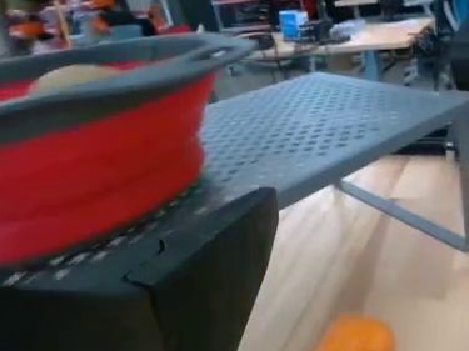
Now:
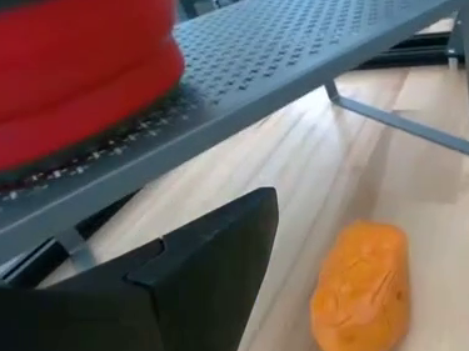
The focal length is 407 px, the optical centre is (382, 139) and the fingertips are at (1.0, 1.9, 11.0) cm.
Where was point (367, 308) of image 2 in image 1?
out of view
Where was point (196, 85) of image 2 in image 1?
[212, 176]
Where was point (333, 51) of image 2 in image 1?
[339, 155]
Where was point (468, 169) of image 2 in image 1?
[458, 264]
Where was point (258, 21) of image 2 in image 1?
[272, 114]
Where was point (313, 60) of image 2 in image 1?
[320, 162]
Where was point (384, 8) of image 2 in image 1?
[389, 113]
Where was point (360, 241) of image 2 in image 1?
[349, 337]
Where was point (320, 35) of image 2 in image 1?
[329, 136]
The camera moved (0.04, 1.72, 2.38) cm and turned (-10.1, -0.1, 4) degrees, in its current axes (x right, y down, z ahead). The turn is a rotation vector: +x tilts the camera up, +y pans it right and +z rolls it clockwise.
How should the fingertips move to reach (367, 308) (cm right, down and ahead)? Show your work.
In image 1: out of view, so can't triangulate
Depth ≈ 21.6 cm
Right of the camera = (x − centre x) × depth / focal length = (367 − 382) × 21.6 / 407 = -0.8 cm
Down from the camera = (y − centre y) × depth / focal length = (308 − 139) × 21.6 / 407 = 9.0 cm
Offset = (right, down, depth) − fingertips = (-0.8, 9.0, 21.6) − (1.0, 1.9, 11.0) = (-1.8, 7.1, 10.6) cm
Between the fingers? no
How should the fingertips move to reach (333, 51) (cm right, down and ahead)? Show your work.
In image 1: (339, 155)
Lens distortion: small
Corrected for the turn = (339, 155) rotated by (10.1, 0.1, -4) degrees = (338, 86)
Disparity in y = 86 − 51 = 35 px
Pixels from centre = 86 − 139 = -53 px
Depth = (focal length × move down − pixels from centre × move ahead) / disparity = (407 × 1.72 − (-53) × 2.38) / 35 = (700.04 − (-126.14)) / 35 = 826.18 / 35 = 23.6 cm
Right of the camera = (x − centre x) × depth / focal length = (333 − 382) × 23.6 / 407 = -2.8 cm
Down from the camera = (y − centre y) × depth / focal length = (51 − 139) × 23.6 / 407 = -5.1 cm
Offset = (right, down, depth) − fingertips = (-2.8, -5.1, 23.6) − (1.0, 1.9, 11.0) = (-3.8, -7.0, 12.6) cm
Between the fingers? no
